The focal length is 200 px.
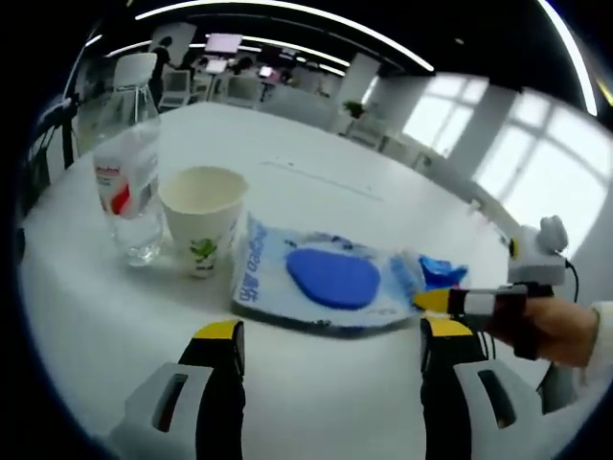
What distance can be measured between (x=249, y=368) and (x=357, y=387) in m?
0.092

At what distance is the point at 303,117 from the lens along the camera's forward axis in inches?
44.61

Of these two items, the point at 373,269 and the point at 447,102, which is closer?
the point at 373,269

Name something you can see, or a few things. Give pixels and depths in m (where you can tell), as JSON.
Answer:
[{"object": "white desk", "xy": [315, 182], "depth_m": 0.396}, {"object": "paper cup", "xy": [203, 218], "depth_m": 0.112}, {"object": "clear plastic water bottle", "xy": [128, 163]}]

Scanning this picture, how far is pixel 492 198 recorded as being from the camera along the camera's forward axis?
5.958ft

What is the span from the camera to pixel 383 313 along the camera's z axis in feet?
0.645

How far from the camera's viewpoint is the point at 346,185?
44.8 centimetres

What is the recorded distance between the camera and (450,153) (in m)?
2.534

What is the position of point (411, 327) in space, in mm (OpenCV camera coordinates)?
(101, 109, 211)

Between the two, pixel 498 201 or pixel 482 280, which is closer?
pixel 482 280

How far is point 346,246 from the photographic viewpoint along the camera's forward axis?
0.265 metres

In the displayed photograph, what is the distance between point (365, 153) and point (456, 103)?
3.204 metres

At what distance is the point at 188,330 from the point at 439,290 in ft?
0.753

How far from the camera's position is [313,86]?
198.7 cm

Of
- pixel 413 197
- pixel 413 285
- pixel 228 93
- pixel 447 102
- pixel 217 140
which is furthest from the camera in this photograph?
pixel 447 102

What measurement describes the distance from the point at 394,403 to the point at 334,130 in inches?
125.25

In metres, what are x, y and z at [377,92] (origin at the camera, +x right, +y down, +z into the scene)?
(1.391, -3.894, 4.413)

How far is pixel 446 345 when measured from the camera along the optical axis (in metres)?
0.072
